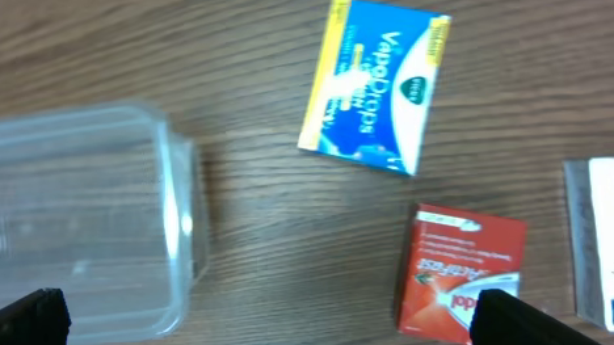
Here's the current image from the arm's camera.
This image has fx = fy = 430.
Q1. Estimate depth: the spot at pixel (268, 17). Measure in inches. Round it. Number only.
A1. 13

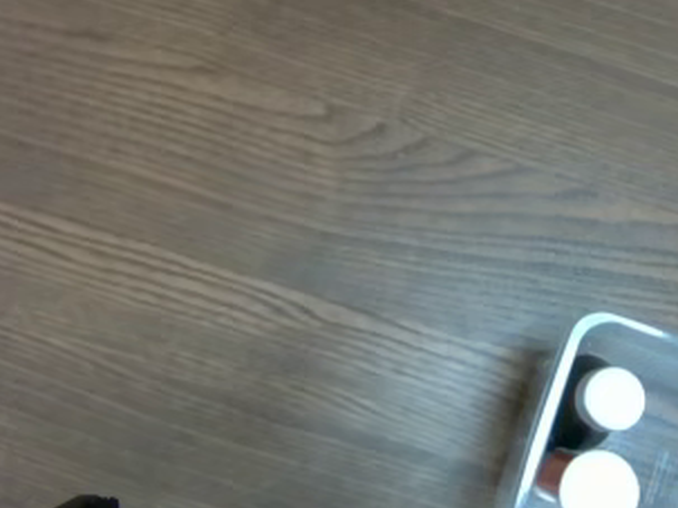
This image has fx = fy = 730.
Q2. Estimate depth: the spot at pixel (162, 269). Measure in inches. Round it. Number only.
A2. 18

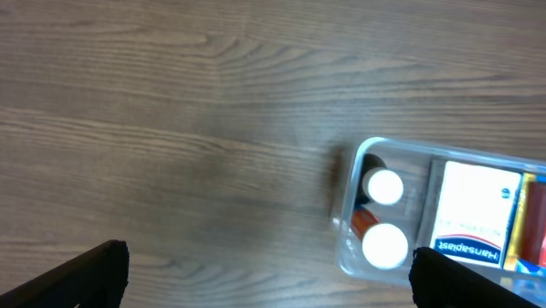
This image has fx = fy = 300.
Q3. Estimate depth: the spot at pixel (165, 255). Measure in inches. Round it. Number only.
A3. 15

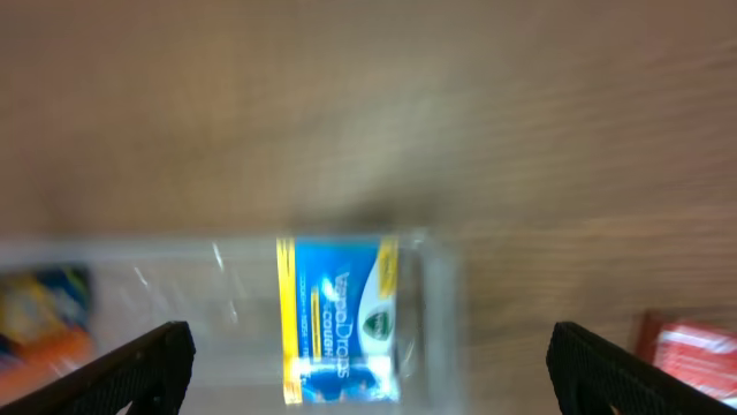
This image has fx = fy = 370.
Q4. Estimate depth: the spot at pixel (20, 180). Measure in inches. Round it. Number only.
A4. 12

